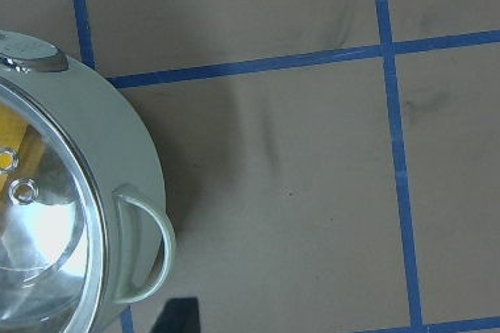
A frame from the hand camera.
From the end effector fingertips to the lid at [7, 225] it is 0.383 metres.
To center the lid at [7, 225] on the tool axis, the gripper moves 0.253 metres left and 0.073 metres down.
